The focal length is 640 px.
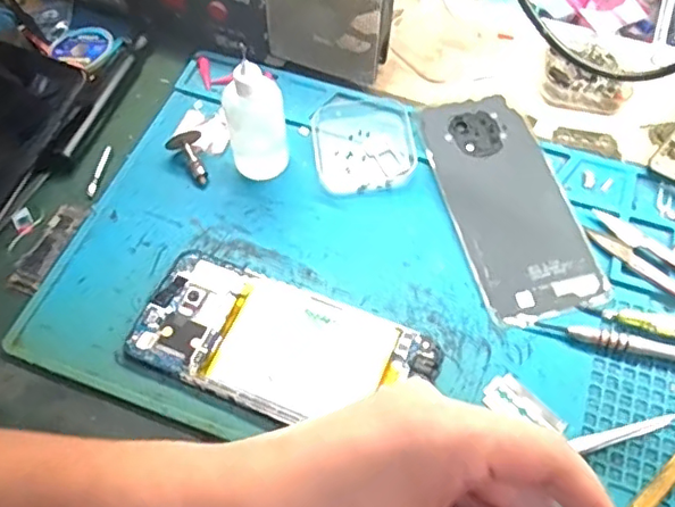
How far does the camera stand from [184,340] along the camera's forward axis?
1.151 ft

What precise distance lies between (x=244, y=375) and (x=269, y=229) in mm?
98

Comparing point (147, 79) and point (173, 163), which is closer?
point (173, 163)

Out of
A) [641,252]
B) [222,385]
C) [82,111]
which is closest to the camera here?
[222,385]

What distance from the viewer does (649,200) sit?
1.315 ft

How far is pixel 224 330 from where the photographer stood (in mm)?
354

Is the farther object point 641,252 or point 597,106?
point 597,106

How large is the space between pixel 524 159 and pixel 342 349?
17.7 cm

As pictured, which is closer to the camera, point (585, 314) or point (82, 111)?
point (585, 314)

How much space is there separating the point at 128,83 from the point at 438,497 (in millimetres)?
361

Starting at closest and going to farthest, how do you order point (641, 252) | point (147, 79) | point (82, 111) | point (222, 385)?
point (222, 385) < point (641, 252) < point (82, 111) < point (147, 79)

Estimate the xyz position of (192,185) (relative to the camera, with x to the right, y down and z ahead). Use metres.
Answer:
(-0.092, -0.043, 0.409)

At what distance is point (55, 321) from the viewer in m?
0.36

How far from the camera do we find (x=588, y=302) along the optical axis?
0.37 m

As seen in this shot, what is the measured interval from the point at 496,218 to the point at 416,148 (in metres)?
0.07

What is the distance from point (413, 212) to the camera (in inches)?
15.71

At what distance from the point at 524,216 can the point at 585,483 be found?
209mm

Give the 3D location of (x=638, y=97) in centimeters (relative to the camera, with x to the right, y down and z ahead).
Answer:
(21.1, -11.0, 45.2)

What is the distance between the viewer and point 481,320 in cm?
36.3

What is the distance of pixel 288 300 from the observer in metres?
0.36

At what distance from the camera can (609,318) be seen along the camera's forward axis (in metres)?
0.36

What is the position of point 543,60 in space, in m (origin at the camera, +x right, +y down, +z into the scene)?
(0.151, -0.141, 0.471)

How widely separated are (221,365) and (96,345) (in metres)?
0.07
